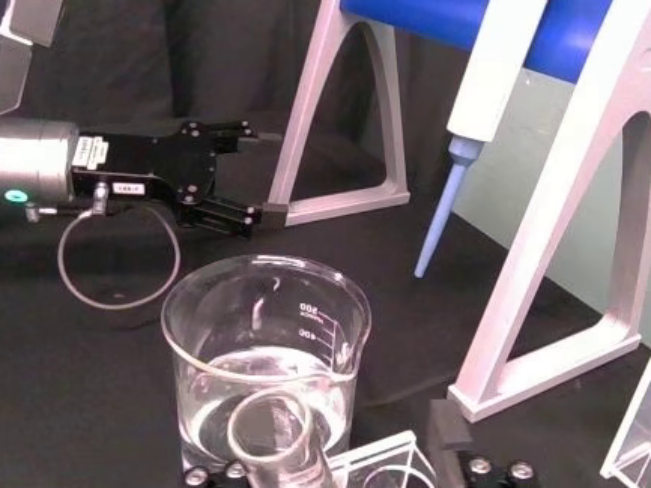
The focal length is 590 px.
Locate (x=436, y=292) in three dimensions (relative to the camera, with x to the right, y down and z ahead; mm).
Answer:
(95, 41, 514)

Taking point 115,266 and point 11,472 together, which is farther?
point 115,266

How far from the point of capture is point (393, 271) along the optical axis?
0.54m

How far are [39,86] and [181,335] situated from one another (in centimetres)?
63.9

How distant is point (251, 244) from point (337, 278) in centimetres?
27.7

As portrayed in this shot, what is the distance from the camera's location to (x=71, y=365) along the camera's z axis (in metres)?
0.40

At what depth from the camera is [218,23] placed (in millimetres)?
831

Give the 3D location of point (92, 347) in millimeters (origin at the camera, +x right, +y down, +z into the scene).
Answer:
(-167, 74, 419)

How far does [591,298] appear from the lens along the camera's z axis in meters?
0.90

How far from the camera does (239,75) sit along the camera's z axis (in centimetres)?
88.4

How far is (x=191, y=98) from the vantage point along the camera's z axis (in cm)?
87.5

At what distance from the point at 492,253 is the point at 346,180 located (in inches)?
8.07

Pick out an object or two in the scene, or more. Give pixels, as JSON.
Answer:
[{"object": "test tube", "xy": [284, 464]}]

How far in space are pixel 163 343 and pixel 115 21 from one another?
524 millimetres

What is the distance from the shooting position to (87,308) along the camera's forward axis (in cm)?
45.7

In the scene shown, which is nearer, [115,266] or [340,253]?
[115,266]

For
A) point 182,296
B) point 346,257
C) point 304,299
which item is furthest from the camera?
point 346,257

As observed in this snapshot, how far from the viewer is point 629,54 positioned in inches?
11.45
